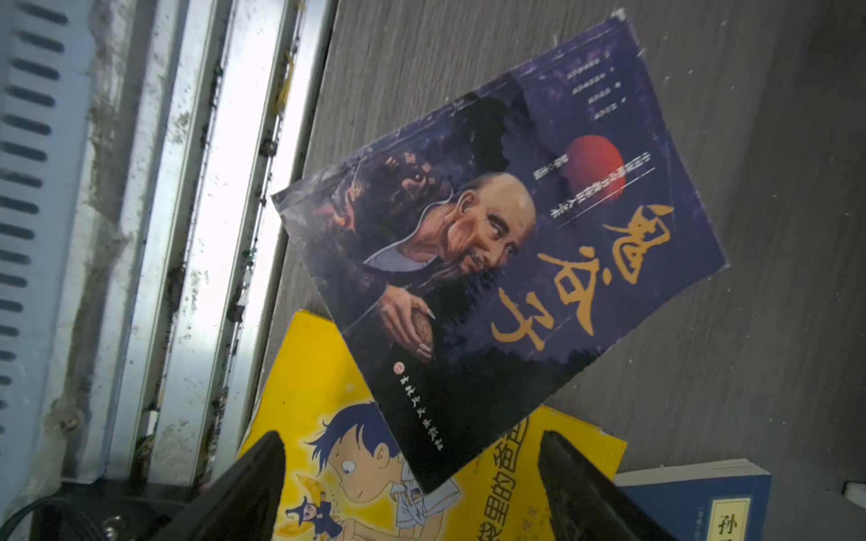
For the portrait book at (x=492, y=235) to have a larger x coordinate than the yellow cartoon book at (x=328, y=398), which way must the x-axis increase across the image: right or left?
[A] left
[B] right
Answer:
B
To shift a digital zoom from framing the portrait book at (x=492, y=235) to framing the yellow cartoon book at (x=328, y=398), which horizontal direction must the view pan in the image, right or left?
[A] right
[B] left
Answer:
B
